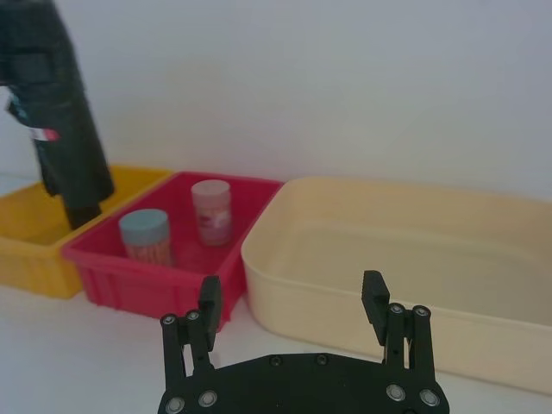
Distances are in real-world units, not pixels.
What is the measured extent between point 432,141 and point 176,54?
1.207 ft

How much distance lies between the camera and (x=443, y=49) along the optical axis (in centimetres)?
37.9

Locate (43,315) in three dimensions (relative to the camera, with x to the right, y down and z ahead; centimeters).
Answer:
(-23.9, 11.2, 35.0)

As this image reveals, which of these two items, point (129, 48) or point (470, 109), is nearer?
point (470, 109)

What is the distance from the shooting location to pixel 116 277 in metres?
0.314

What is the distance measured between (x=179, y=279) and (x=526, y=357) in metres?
0.280

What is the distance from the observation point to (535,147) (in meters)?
0.389

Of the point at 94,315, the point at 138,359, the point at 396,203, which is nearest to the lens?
the point at 138,359

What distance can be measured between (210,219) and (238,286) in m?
0.114

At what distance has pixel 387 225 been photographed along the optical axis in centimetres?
46.9

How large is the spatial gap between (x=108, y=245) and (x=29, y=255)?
0.076 meters

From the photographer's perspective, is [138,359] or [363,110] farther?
[363,110]

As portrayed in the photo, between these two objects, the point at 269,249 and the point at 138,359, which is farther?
the point at 269,249

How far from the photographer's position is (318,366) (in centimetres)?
11.0

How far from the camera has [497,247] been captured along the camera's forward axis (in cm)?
41.3

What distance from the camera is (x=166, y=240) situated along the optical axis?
0.364 metres

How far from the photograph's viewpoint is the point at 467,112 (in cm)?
39.7

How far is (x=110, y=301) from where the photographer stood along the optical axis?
33.8 centimetres

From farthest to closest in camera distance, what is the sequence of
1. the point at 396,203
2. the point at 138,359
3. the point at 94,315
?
the point at 396,203
the point at 94,315
the point at 138,359

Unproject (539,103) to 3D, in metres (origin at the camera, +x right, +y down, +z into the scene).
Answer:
(0.292, -0.113, 0.369)

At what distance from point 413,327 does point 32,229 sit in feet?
1.690

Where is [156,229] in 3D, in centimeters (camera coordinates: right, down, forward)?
(-12.0, 2.3, 34.8)

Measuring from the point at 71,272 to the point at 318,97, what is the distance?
36.0 centimetres
